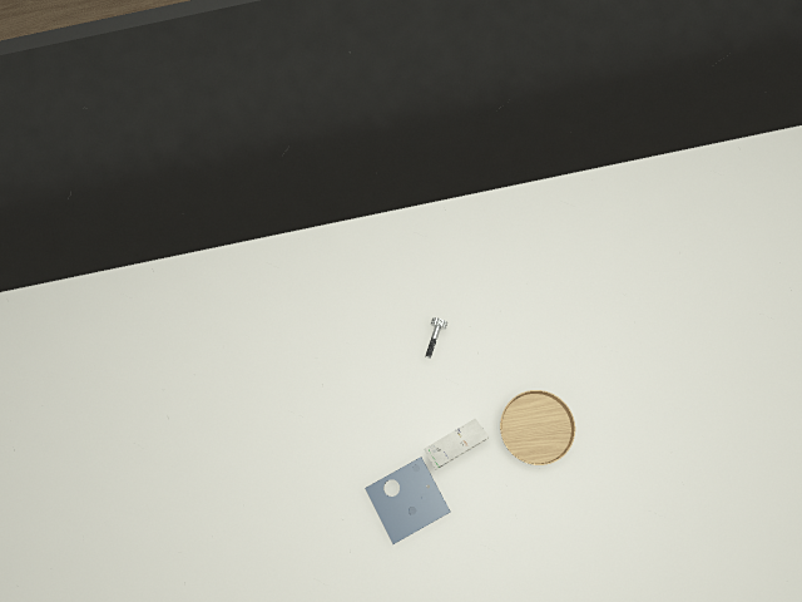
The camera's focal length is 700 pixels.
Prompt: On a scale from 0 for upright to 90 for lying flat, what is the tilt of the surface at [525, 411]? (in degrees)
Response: 90°

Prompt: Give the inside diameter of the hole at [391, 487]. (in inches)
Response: 0.9 in

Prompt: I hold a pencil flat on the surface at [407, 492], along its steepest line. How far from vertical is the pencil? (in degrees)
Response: 90°

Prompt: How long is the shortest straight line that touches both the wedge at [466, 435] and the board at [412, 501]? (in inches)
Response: 0.3 in

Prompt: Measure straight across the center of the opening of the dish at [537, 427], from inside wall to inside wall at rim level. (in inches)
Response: 3.9 in

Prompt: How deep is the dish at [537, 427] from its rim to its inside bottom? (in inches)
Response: 0.6 in

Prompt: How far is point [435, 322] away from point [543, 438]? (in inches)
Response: 8.7 in

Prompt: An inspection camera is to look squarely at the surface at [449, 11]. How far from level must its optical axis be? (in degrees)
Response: 0°

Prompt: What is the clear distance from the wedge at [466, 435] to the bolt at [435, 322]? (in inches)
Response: 4.1 in

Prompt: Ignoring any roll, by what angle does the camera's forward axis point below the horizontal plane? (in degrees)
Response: 74°

